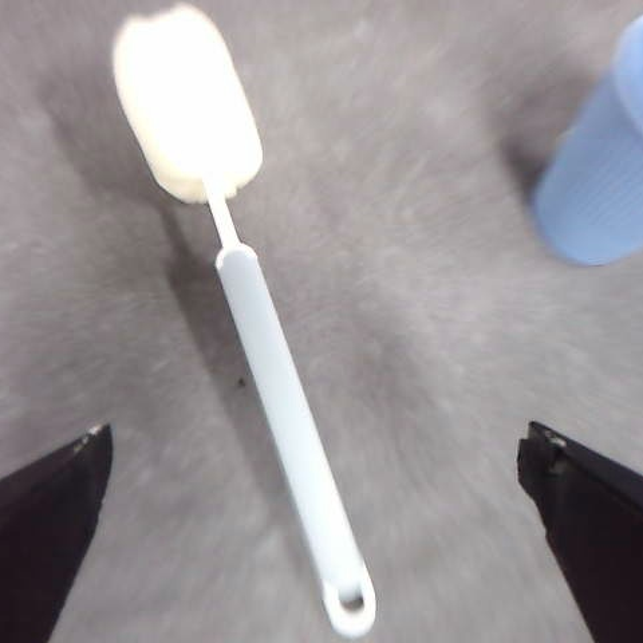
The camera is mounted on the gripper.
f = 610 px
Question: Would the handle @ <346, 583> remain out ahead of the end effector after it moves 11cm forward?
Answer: no

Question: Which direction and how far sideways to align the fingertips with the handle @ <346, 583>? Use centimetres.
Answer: right 1.1cm

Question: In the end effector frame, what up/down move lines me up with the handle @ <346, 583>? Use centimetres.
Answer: down 11.3cm

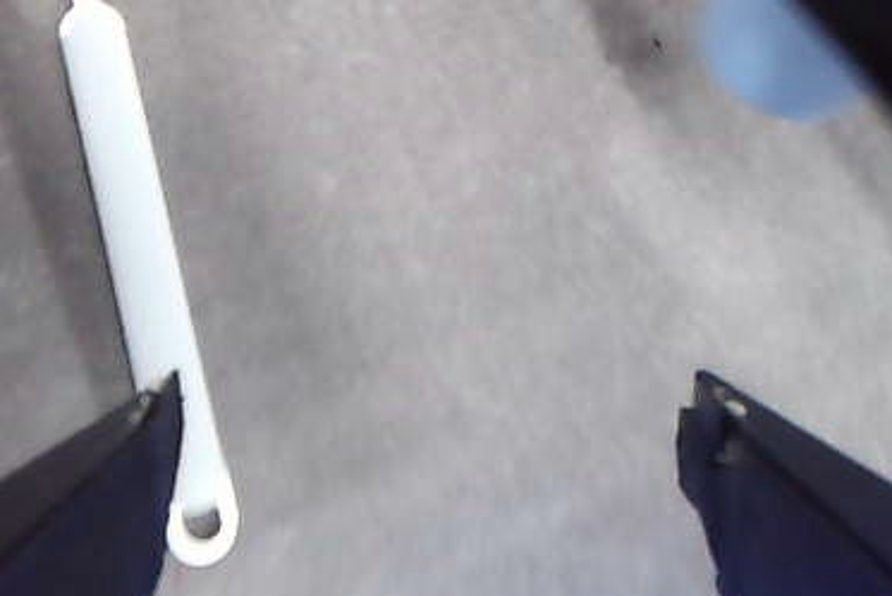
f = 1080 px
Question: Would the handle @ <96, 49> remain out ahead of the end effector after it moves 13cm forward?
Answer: yes

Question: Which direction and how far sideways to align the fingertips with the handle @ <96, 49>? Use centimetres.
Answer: left 10.3cm

